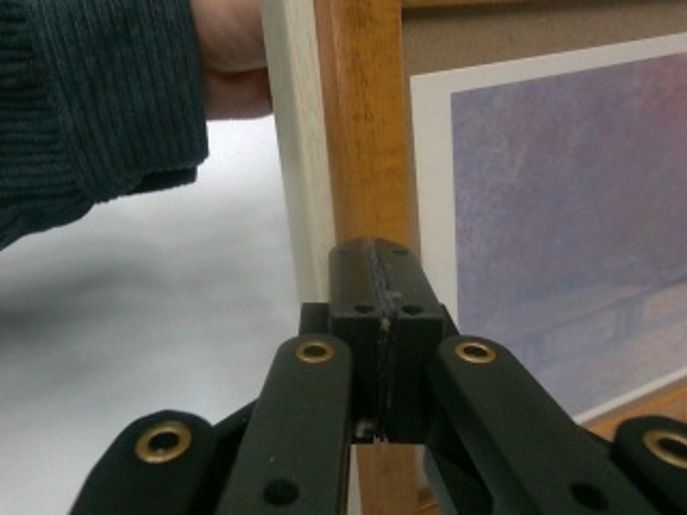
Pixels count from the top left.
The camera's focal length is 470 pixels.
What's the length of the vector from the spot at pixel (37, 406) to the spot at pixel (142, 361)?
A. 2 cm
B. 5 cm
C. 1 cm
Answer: B.
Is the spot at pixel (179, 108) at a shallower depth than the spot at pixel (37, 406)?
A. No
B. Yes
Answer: B.
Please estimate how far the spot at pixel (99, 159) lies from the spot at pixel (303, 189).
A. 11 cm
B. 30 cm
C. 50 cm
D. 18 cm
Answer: A.
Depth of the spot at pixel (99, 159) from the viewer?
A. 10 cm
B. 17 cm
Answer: B.
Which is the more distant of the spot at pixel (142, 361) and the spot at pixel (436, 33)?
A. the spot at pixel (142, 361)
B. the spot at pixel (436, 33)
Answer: A.
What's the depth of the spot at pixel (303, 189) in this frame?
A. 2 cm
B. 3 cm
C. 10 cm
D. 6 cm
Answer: C.
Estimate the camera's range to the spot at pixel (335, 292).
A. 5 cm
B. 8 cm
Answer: B.
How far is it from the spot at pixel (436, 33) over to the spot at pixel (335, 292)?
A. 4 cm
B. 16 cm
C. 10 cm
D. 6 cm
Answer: D.
